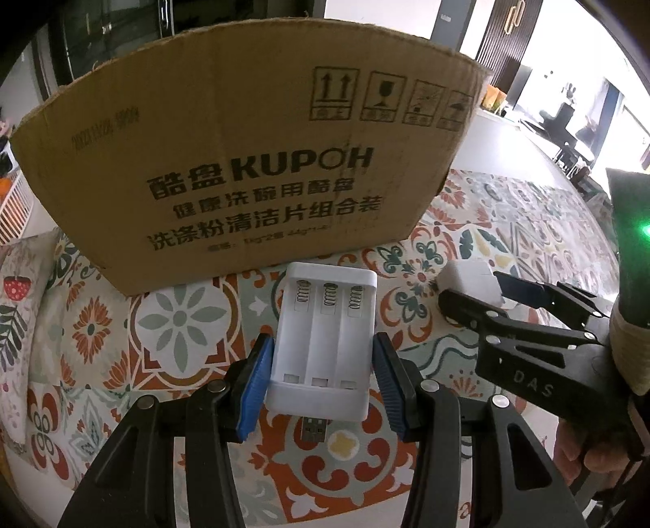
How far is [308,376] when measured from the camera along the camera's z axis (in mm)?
110

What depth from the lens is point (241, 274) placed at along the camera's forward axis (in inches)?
6.83

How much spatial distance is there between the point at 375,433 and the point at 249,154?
0.541ft

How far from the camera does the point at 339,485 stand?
11.3 cm

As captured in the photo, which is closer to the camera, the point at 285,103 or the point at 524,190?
the point at 285,103

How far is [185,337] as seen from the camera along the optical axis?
0.147 m

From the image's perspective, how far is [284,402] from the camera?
104 millimetres

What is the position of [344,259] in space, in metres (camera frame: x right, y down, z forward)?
(0.017, -0.013, 0.189)

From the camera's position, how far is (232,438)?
0.063 m

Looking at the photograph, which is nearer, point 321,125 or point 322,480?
point 321,125

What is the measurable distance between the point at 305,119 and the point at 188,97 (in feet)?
0.147

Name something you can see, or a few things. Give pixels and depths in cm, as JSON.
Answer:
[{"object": "tall cardboard box", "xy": [244, 162], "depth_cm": 9.2}, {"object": "adapter", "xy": [471, 284], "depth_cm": 15.3}, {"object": "white three-slot battery charger", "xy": [323, 345], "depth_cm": 11.6}]

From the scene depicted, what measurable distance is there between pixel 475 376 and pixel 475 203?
200 mm

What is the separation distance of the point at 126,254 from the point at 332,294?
120 millimetres

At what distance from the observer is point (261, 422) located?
0.421 feet

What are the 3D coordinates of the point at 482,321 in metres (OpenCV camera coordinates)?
(0.087, 0.025, 0.114)

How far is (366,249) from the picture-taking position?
19.5cm

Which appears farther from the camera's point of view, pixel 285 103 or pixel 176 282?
pixel 176 282
